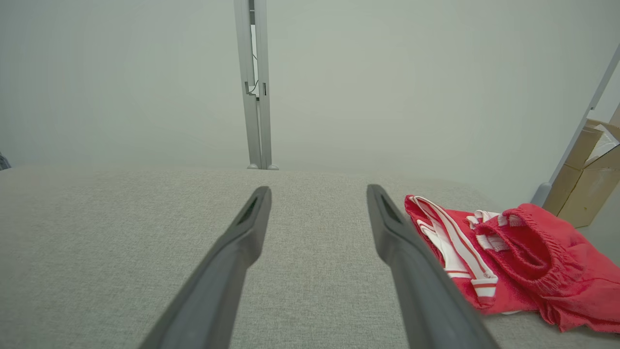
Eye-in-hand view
The garment located at (508, 252) is how far from the camera?
(A) 27.3cm
(B) 17.4cm
(C) 11.1cm
(D) 7.1cm
(A) 27.3cm
What distance separates the garment located at (508, 252) from the surface at (464, 125)?
(A) 202.2cm
(B) 106.5cm
(C) 56.0cm
(C) 56.0cm
Which of these is closer to the viewer: the surface at (464, 125) or the surface at (296, 198)?
(A) the surface at (464, 125)
(B) the surface at (296, 198)
(B) the surface at (296, 198)
Is the surface at (263, 160) in excess of 140cm from the lens?
(A) No
(B) Yes
(A) No
Depth reading at the surface at (55, 213)?
(A) 33.3cm
(B) 60.2cm
(A) 33.3cm
How far is the surface at (156, 42) from me, looking through this camera?
(A) 8.7cm
(B) 33.4cm
(C) 17.0cm
(D) 65.6cm
(D) 65.6cm
I'd like to know the distance between the surface at (55, 213) and the surface at (203, 290).
(A) 90.3cm
(B) 185.8cm
(C) 43.9cm
(C) 43.9cm
